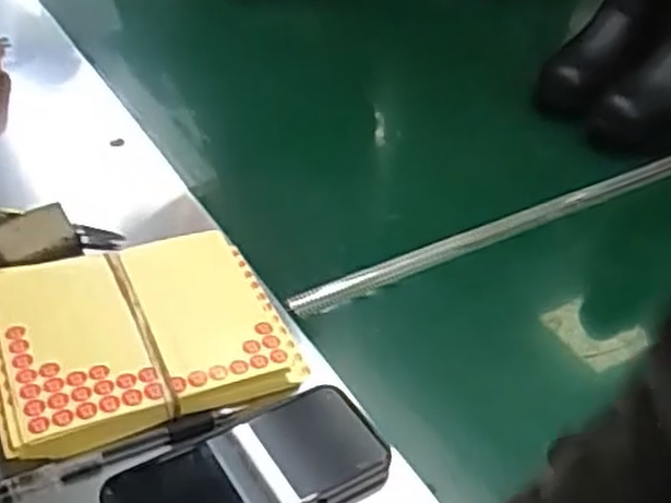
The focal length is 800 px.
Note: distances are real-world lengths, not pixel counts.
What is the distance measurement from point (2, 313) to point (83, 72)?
223.4cm

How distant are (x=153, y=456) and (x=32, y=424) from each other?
0.243 feet

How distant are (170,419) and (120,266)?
0.452ft

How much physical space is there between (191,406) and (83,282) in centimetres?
13.9

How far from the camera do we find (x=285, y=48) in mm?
1335

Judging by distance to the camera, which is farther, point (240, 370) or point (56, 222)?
point (56, 222)

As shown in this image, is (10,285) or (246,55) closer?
(10,285)

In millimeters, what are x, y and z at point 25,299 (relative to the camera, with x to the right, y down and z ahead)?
(-221, 35, 583)

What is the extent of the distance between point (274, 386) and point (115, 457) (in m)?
0.111

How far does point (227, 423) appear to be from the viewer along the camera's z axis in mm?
520

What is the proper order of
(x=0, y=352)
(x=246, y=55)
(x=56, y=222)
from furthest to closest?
(x=246, y=55) > (x=56, y=222) > (x=0, y=352)

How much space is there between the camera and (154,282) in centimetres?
61.8

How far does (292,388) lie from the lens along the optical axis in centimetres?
55.0

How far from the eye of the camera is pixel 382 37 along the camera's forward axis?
129.3 cm

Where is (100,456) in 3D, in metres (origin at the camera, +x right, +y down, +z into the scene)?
(-0.146, 0.128, 0.497)

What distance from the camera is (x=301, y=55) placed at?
1.334m

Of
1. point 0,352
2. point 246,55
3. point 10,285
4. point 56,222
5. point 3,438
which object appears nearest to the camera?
point 3,438

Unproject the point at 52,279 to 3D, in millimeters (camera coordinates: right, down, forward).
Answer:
(-204, 22, 591)

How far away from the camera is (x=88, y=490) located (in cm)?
48.8

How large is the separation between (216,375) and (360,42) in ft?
2.925

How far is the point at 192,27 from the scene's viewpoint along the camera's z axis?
4.972 ft

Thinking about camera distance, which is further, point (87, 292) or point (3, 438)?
point (87, 292)

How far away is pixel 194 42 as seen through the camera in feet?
5.045
